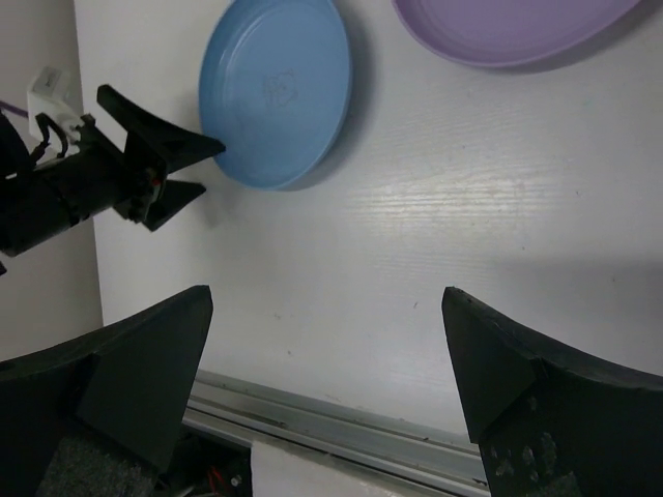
If the robot moves its gripper to the right, does the gripper move away from the metal rail near (363, 425)? Return a boolean.
false

What direction should the gripper shift laterally to get closer to the blue plate near (275, 87)?
left

If the gripper were moved 50 centimeters forward, would its fingertips pass beyond the blue plate near (275, 87)? Return a boolean.
true

Is the metal rail near (363, 425) located up or down from the blue plate near (275, 87), as seen in the picture?
down

